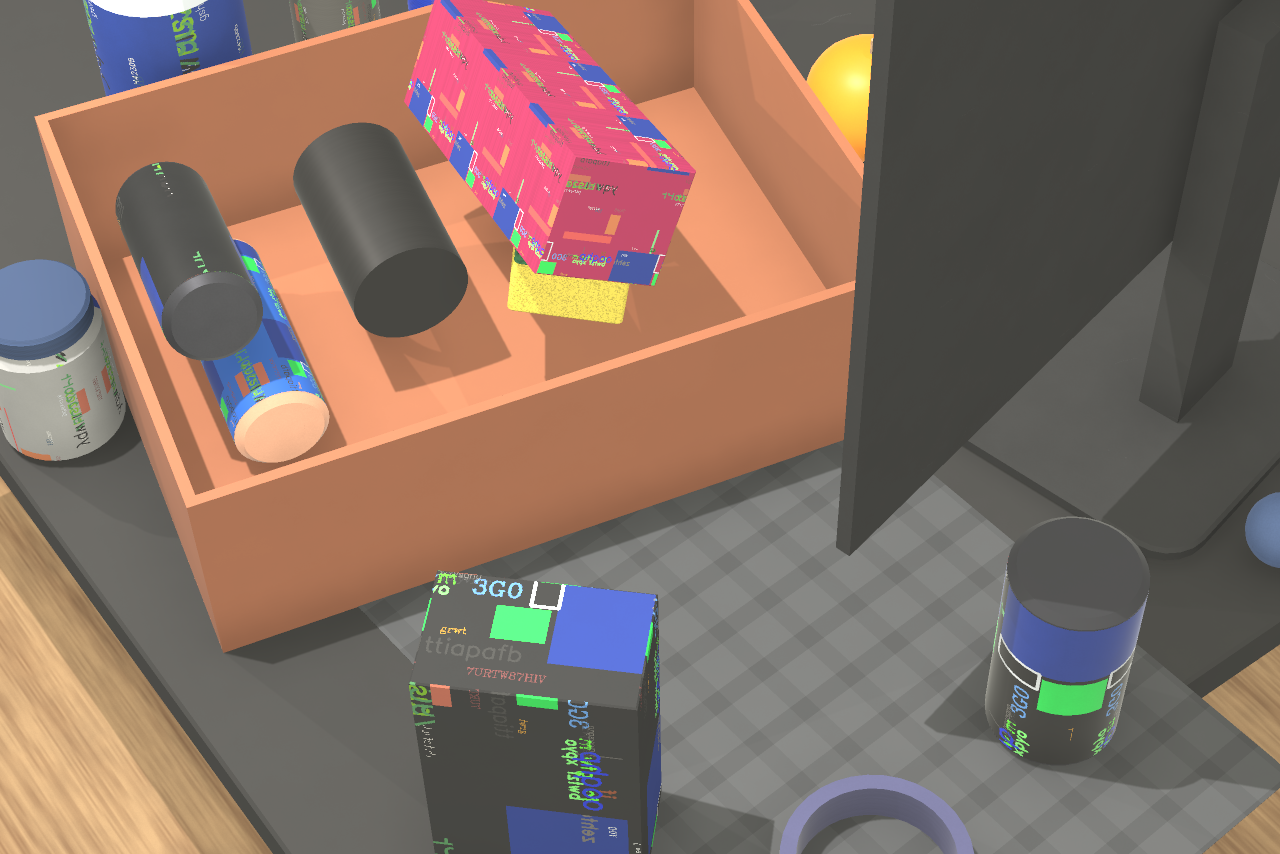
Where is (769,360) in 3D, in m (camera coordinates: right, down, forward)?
(0.067, -0.034, 1.269)

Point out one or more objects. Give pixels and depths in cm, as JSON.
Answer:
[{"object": "jar", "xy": [55, 363], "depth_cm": 128.6}]

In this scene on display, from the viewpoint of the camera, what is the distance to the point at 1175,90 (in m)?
1.149

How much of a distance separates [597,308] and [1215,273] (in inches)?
12.80

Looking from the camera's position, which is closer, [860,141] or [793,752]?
[793,752]

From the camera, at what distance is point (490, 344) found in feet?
4.571

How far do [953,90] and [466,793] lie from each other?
0.392 meters

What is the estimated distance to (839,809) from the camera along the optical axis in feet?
3.882

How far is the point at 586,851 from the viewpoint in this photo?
1137mm

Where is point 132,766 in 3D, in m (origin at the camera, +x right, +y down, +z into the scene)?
(-0.399, 0.267, 1.926)

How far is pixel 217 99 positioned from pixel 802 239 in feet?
1.130

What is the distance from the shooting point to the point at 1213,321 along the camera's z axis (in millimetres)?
1293

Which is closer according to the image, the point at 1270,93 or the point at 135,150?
the point at 1270,93

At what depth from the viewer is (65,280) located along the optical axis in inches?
51.16

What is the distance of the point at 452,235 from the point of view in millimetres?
1450

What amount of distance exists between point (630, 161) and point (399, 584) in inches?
9.99

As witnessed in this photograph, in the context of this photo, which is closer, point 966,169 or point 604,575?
point 966,169

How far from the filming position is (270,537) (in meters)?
1.211
